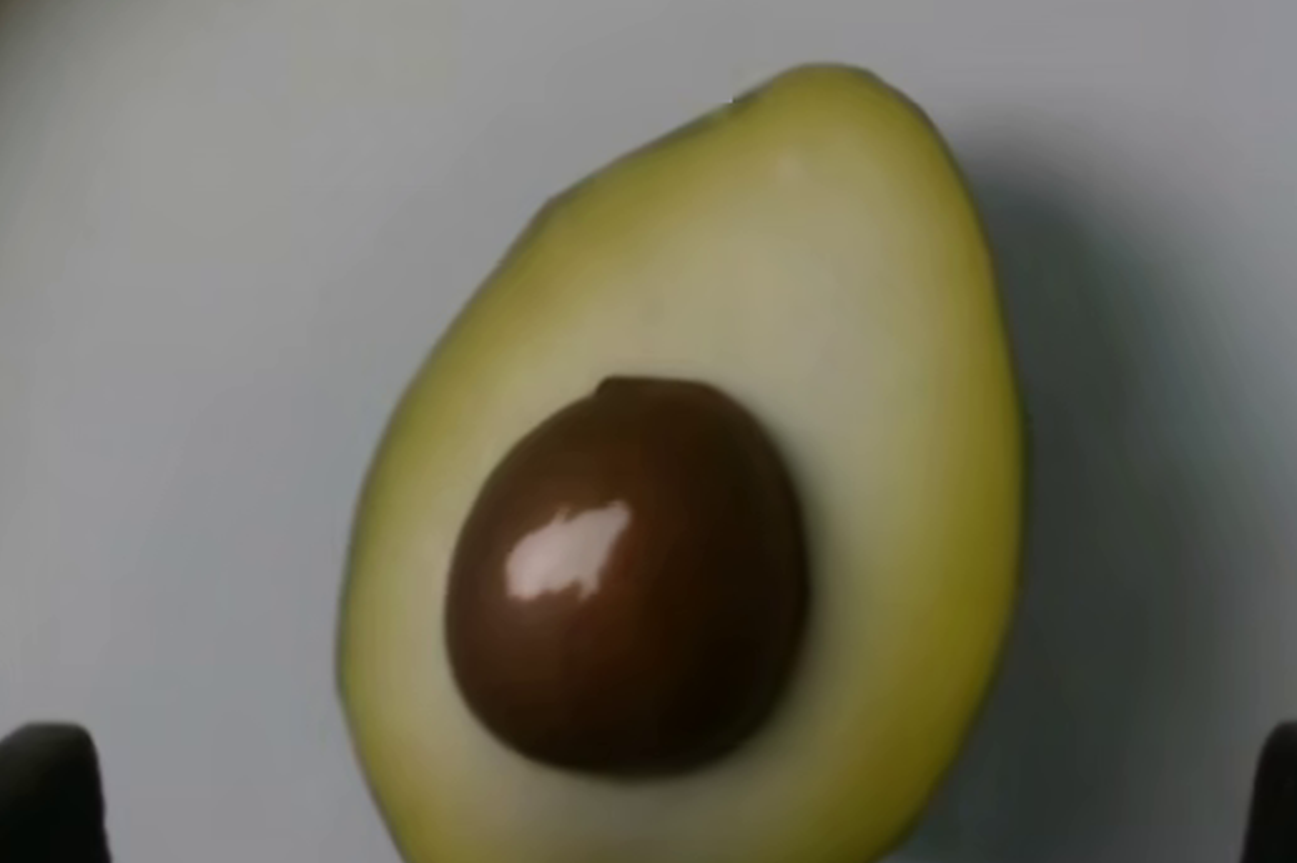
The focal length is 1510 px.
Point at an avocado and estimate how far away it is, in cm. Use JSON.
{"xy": [686, 538], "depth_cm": 13.1}
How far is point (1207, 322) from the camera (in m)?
0.17
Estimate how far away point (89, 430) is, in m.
0.20
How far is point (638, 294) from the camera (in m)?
0.15
